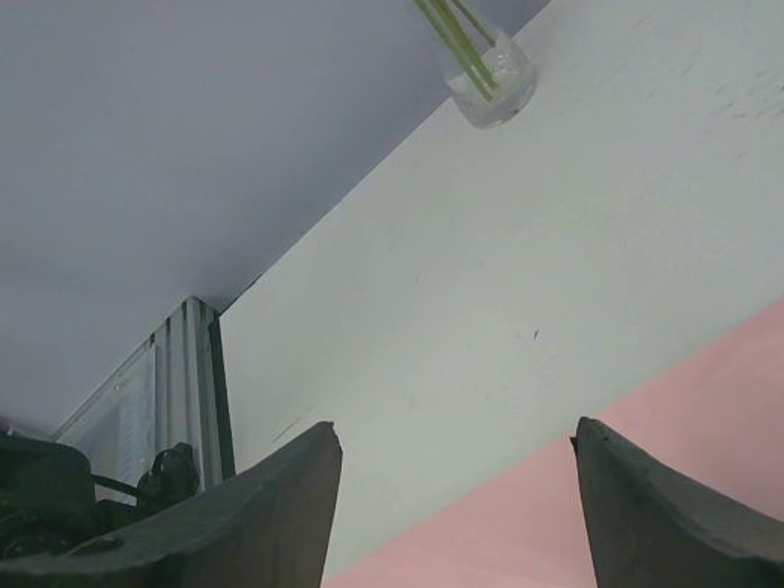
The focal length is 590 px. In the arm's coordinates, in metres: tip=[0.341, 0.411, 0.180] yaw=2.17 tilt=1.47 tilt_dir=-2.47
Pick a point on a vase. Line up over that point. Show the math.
Vase: at (486, 71)
Where the gripper would land: (661, 562)
Offset right in the picture ≈ -0.057 m
Offset up in the picture ≈ 0.377 m
Picture right, in the arm's axes = (cos(yaw), sin(yaw)) = (cos(2.17), sin(2.17)) = (-0.564, 0.826)
Picture up, in the arm's axes = (-sin(yaw), cos(yaw)) = (-0.826, -0.564)
Move = offset right × picture right + offset up × picture up = -0.057 × (-0.564, 0.826) + 0.377 × (-0.826, -0.564) = (-0.279, -0.260) m
Goal = tip + move = (0.341, 0.411) + (-0.279, -0.260) = (0.062, 0.151) m
Length of the move = √((-0.279)² + (-0.260)²) = 0.381 m
Already lined up (within 0.02 m)? 0.381 ≥ 0.02, so no
